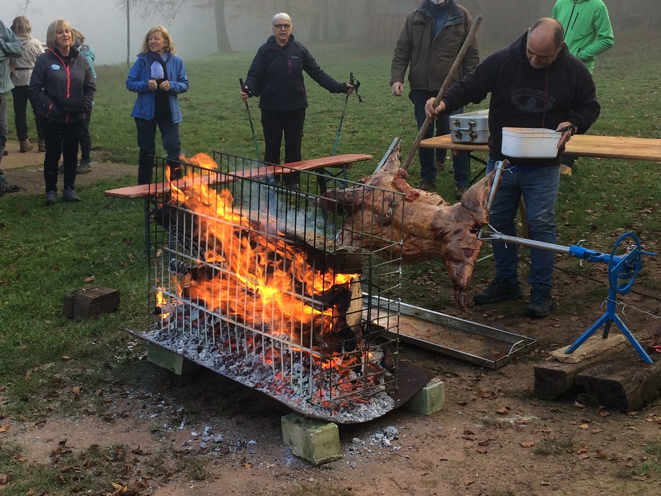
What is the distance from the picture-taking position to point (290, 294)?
485cm

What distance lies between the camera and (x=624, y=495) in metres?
4.17

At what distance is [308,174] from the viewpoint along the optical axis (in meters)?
5.60

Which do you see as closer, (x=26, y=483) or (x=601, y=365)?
(x=26, y=483)

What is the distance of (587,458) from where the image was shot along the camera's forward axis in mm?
4531

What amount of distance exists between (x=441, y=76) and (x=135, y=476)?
640cm

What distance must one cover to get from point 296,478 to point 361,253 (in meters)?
1.20

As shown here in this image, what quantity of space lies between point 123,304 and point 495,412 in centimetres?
307

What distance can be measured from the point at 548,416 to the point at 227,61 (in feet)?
98.7

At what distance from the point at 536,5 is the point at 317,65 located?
91.1ft

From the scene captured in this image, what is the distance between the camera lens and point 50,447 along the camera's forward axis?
4805 mm

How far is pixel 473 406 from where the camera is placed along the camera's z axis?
5184 mm

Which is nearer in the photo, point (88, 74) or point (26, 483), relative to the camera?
point (26, 483)

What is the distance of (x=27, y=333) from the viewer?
624cm

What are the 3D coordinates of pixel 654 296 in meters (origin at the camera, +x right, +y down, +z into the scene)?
(2.45, 0.36, 6.75)

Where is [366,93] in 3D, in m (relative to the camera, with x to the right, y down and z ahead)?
(0.79, -3.34, 18.94)

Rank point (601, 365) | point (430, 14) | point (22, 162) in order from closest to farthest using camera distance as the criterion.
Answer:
point (601, 365), point (430, 14), point (22, 162)

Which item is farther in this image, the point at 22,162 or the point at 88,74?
the point at 22,162

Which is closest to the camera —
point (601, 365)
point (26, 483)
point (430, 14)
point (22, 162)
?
point (26, 483)

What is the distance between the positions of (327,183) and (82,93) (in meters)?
2.89

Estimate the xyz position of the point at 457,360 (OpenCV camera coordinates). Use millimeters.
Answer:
(828, 727, 5856)

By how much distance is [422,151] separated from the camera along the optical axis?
9.70 metres

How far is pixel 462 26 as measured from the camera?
31.2 ft
